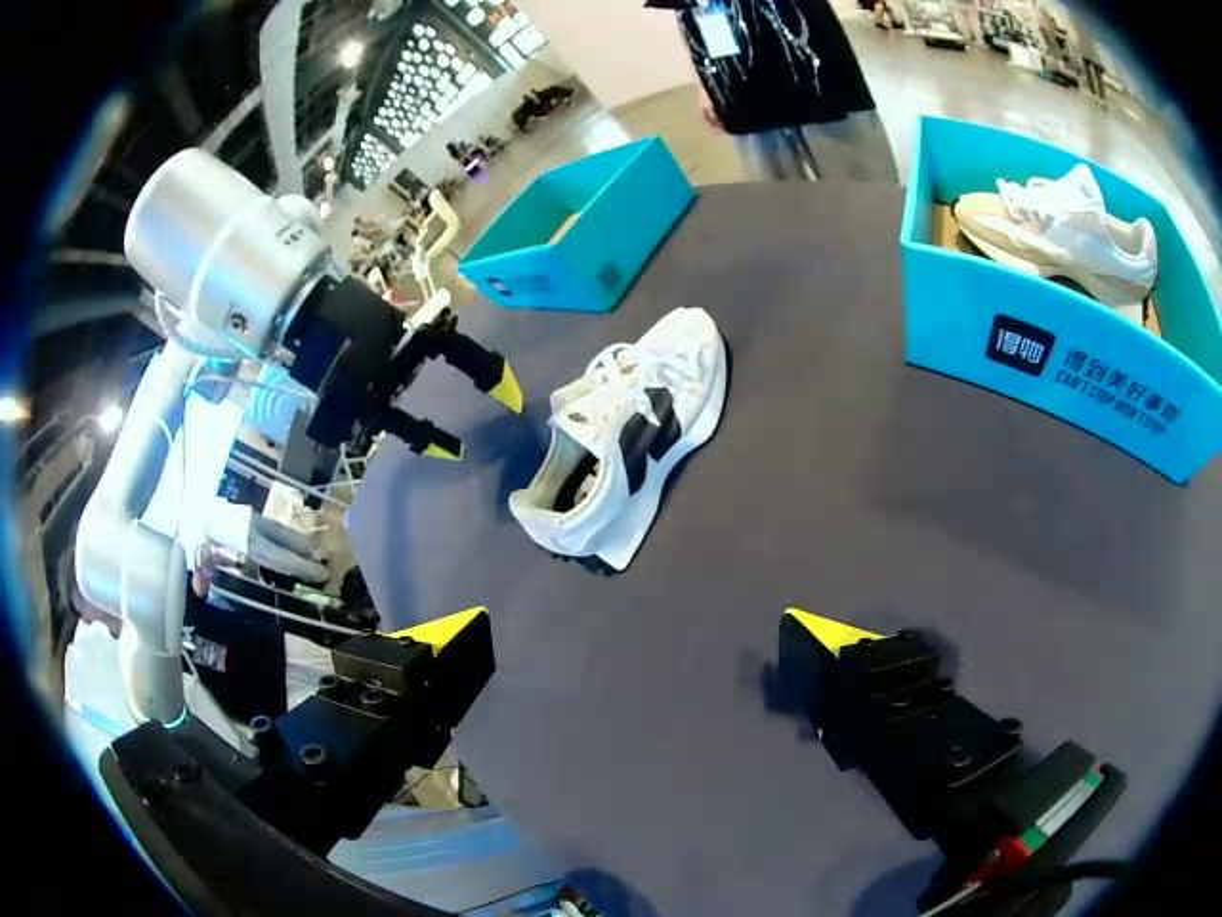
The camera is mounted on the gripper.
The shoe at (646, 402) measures 127 mm across.
